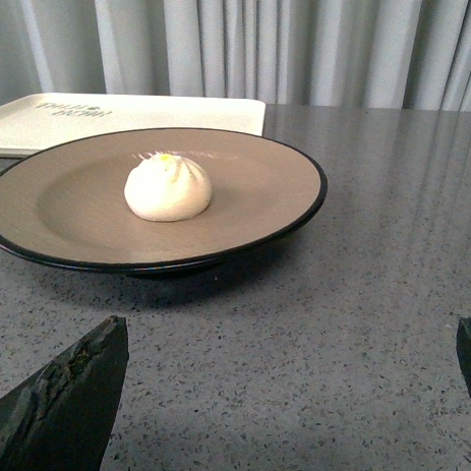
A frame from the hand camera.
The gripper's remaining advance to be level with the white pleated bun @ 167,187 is 16.3 centimetres.
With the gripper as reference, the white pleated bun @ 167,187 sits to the left.
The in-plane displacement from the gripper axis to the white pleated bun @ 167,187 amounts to 6.2 centimetres to the left and 3.2 centimetres down.
